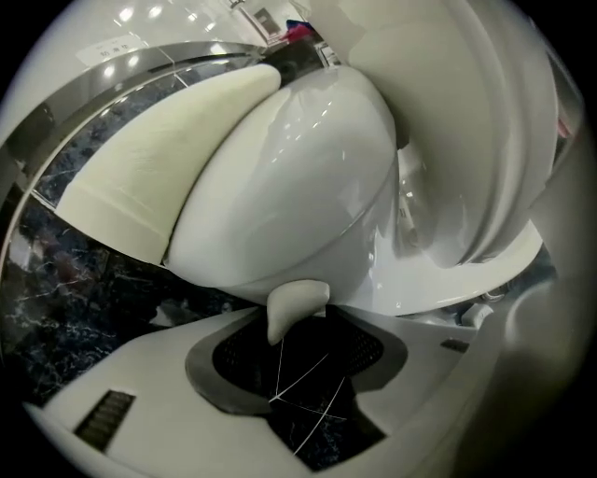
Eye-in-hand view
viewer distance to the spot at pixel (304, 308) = 3.9 in
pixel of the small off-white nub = (297, 302)
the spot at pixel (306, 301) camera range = 3.9 in
